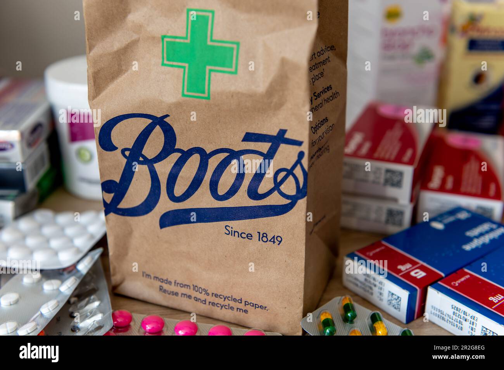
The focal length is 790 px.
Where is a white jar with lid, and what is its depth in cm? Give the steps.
Location: (75, 125)
Opposite edges: (63, 59), (87, 198)
Span in the image = sqrt((87 - 63)^2 + (198 - 59)^2) = 141 px
Actual span: about 8.6 cm
Distance = focal length * actual span / span in the image = 790 * 8.6 / 141 = 48.2 cm
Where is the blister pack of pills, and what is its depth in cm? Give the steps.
Location: (171, 326)
Opposite edges: (113, 321), (280, 334)
Span in the image = sqrt((280 - 113)^2 + (334 - 321)^2) = 168 px
Actual span: about 8.2 cm
Distance = focal length * actual span / span in the image = 790 * 8.2 / 168 = 38.6 cm
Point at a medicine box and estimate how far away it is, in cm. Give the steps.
Location: (385, 154)
Opposite edges: (378, 196), (394, 105)
Span in the image = sqrt((394 - 378)^2 + (196 - 105)^2) = 92 px
Actual span: about 5.5 cm
Distance = focal length * actual span / span in the image = 790 * 5.5 / 92 = 47.2 cm
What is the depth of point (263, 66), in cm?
34.5
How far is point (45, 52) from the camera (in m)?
0.56
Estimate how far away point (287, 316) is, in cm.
38.2
